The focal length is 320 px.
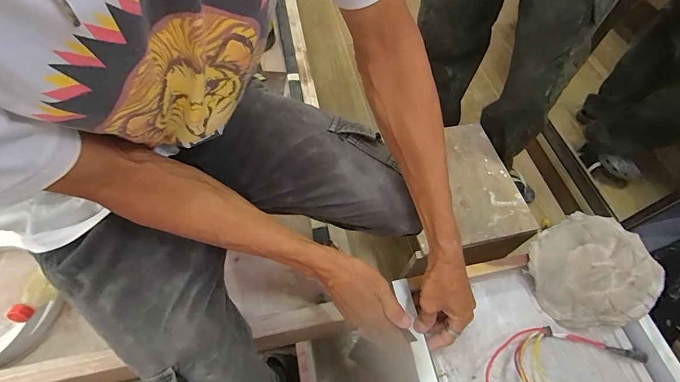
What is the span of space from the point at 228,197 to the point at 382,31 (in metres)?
0.237

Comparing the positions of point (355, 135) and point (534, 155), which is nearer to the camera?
point (355, 135)

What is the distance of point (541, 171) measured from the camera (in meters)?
1.241

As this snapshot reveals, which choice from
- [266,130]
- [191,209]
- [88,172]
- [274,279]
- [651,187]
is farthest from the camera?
[651,187]

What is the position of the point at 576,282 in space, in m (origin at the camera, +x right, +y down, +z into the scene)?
(0.360, 0.139, 0.477)

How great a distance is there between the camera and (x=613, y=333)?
0.467 metres

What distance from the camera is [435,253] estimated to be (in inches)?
15.30

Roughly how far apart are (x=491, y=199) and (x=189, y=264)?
27.46 inches

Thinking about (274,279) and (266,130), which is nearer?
(266,130)

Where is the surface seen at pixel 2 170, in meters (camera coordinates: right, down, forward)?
(-0.219, -0.013, 0.220)

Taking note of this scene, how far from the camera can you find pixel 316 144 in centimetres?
42.1

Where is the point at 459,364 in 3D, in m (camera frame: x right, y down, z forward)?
(0.169, 0.244, 0.446)

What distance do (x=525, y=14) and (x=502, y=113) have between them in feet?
0.792

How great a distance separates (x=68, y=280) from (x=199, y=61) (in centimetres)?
29.4

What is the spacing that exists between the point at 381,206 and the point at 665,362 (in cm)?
45.5

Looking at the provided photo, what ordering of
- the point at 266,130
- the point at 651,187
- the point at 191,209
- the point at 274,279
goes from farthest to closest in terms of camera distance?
the point at 651,187 → the point at 274,279 → the point at 266,130 → the point at 191,209

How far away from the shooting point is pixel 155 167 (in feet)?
1.103

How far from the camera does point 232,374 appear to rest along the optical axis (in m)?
0.412

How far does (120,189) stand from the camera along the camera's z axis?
0.312 m

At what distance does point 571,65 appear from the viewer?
661 mm

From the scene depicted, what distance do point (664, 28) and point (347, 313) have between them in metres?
1.366

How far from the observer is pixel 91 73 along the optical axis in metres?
0.206

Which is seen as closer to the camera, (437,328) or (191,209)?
(191,209)
